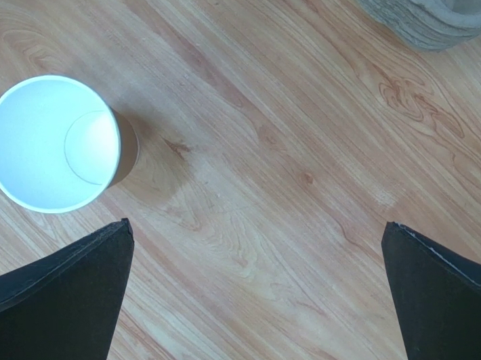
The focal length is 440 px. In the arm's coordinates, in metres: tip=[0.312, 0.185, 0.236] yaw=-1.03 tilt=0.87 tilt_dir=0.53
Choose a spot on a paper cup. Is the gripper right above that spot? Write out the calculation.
Paper cup: at (49, 143)
Where the gripper would land: (256, 200)
Error right in the image ≈ -0.164 m
Error up in the image ≈ 0.047 m
Image right, in the arm's axes = (cos(yaw), sin(yaw)) = (cos(-1.03), sin(-1.03)) = (0.515, -0.857)
Image up, in the arm's axes = (-sin(yaw), cos(yaw)) = (0.857, 0.515)
Move = error right · image right + error up · image up = -0.164 · (0.515, -0.857) + 0.047 · (0.857, 0.515) = (-0.044, 0.165) m
Goal = tip + move = (0.312, 0.185) + (-0.044, 0.165) = (0.268, 0.350) m
Length of the move = √((-0.044)² + 0.165²) = 0.171 m
Lined up (within 0.02 m)? 0.171 ≥ 0.02, so no
